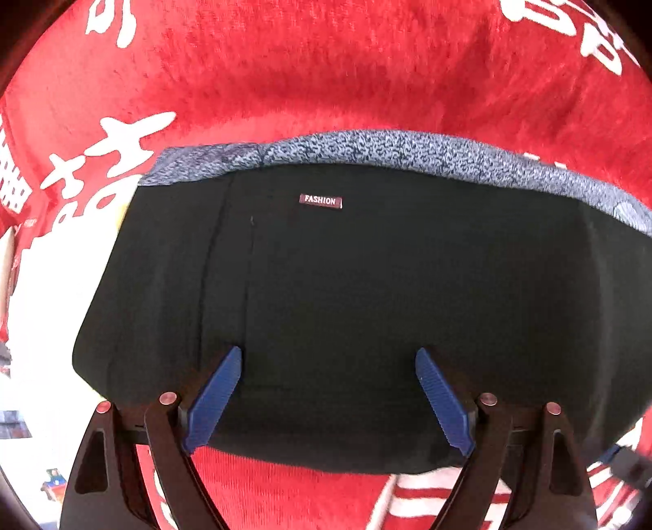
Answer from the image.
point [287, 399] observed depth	10 cm
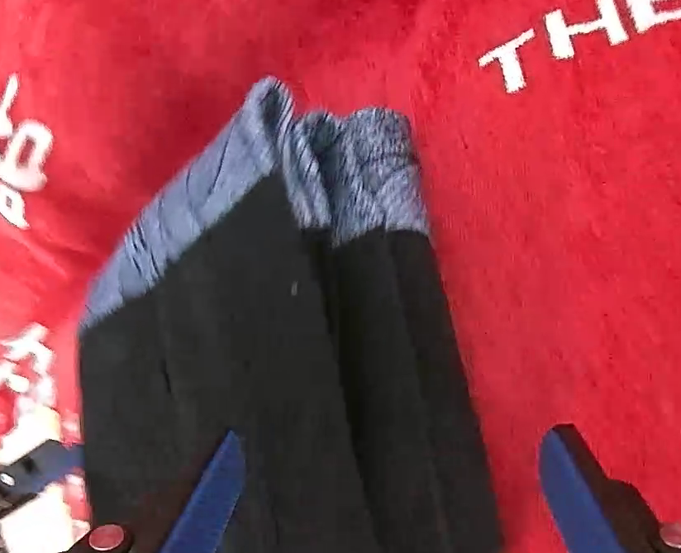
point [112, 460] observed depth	26 cm
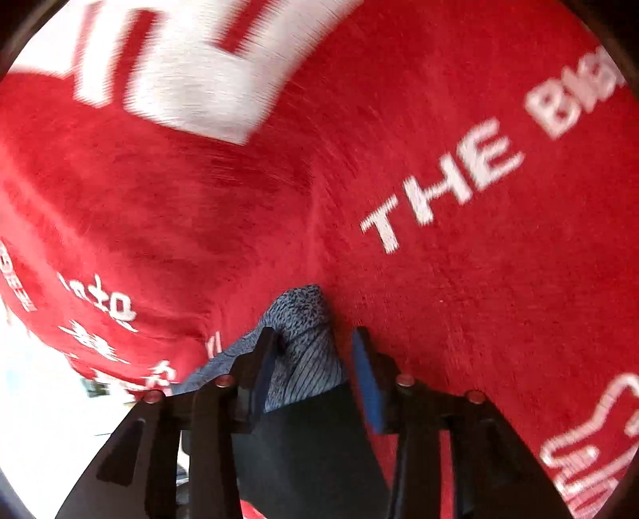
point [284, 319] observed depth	12 cm
